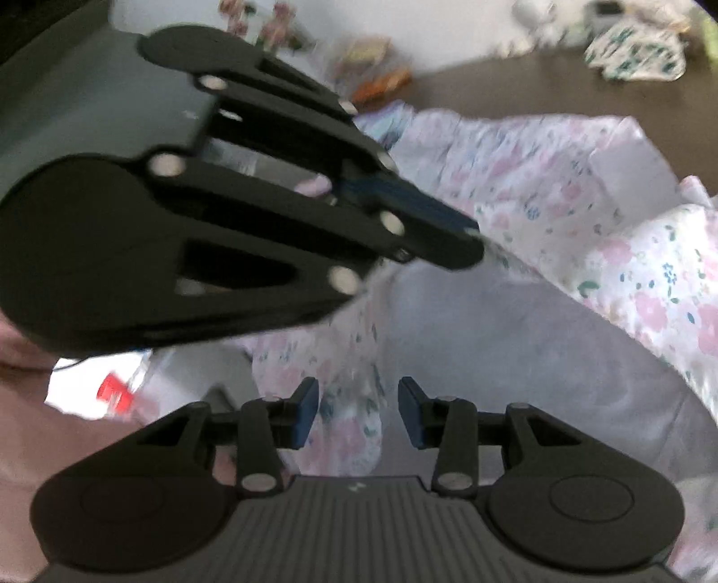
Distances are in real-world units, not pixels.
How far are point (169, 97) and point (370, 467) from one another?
19.3cm

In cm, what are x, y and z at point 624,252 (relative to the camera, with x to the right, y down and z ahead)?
(15.9, -3.2, 15.3)

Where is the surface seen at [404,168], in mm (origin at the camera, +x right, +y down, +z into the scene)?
(51, -155, 358)

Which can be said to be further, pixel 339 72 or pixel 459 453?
pixel 339 72

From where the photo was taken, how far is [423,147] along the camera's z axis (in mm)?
369

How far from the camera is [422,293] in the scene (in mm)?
233

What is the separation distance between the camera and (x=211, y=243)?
6.8 centimetres

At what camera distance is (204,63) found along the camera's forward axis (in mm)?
78

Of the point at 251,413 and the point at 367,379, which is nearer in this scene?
the point at 251,413

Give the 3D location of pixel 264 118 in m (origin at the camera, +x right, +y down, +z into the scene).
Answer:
(-0.030, -0.059, 0.091)

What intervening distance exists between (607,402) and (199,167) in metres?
0.18

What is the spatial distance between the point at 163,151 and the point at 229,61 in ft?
0.17

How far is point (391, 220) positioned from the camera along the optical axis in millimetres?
103

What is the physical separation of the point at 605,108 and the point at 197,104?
401 millimetres

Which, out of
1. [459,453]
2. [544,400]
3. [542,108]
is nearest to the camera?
[459,453]

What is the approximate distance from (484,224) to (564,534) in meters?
0.23

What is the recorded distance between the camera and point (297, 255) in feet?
0.26

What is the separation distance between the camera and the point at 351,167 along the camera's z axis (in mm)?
107

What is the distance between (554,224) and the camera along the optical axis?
200 millimetres

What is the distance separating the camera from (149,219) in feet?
0.20

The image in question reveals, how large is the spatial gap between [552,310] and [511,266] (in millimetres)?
46

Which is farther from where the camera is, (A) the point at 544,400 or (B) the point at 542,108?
(B) the point at 542,108

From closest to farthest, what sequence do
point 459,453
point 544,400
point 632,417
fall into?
point 459,453
point 632,417
point 544,400
